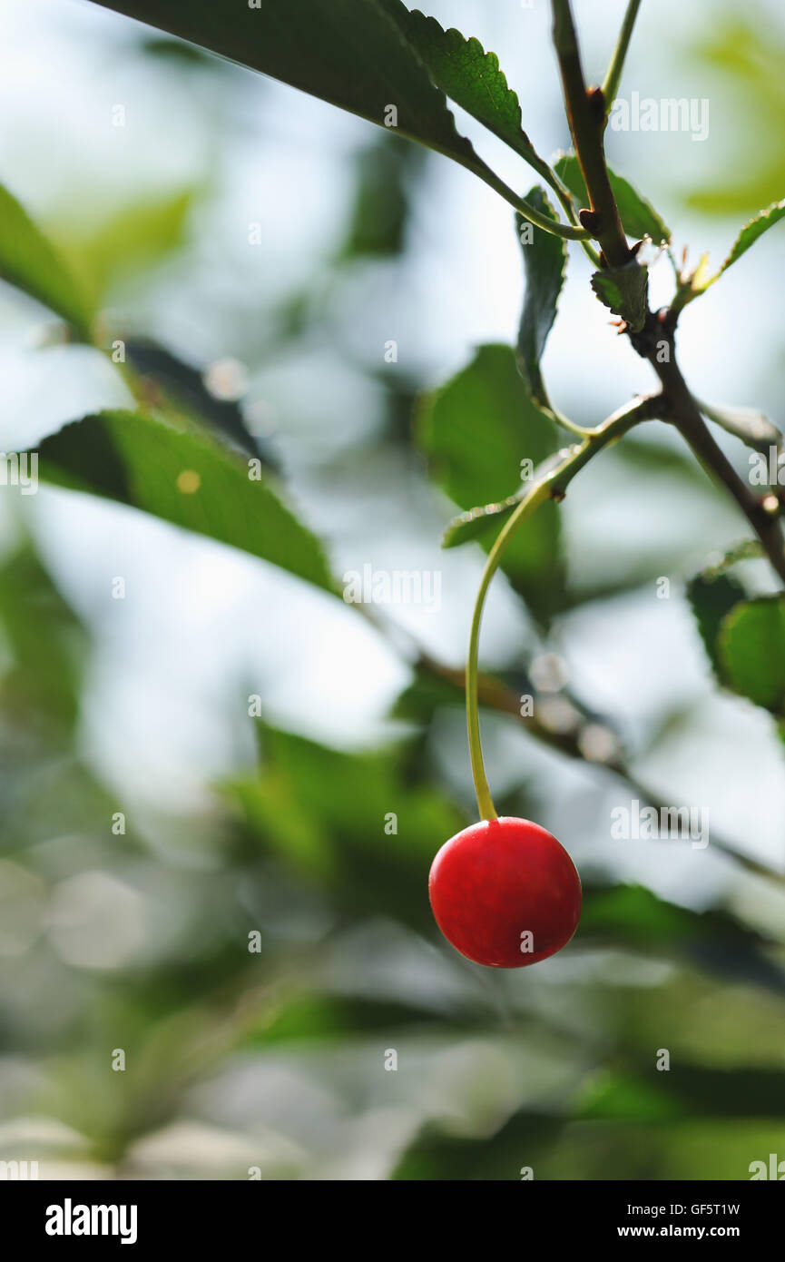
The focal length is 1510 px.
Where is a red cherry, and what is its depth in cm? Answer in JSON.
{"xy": [505, 892], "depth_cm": 17.2}
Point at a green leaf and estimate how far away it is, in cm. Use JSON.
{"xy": [190, 500], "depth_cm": 21.7}
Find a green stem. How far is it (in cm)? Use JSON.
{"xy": [496, 554], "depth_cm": 17.3}
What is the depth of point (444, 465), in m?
0.25
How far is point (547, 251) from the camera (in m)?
0.17
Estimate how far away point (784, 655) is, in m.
0.21
